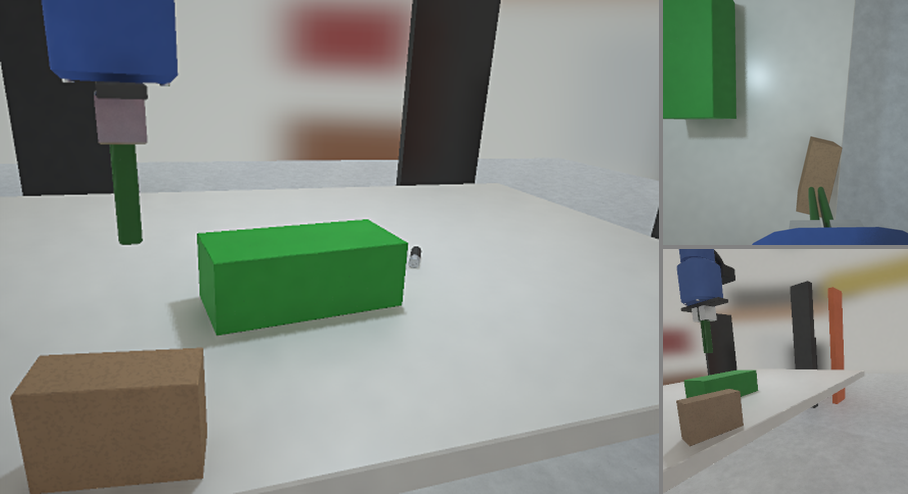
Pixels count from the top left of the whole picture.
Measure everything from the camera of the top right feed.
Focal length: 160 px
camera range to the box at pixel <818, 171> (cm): 21.0
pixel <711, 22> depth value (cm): 22.1
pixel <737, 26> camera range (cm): 29.3
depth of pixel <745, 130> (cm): 29.2
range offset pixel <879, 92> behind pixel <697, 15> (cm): 63.6
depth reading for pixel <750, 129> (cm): 29.1
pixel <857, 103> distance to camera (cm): 87.3
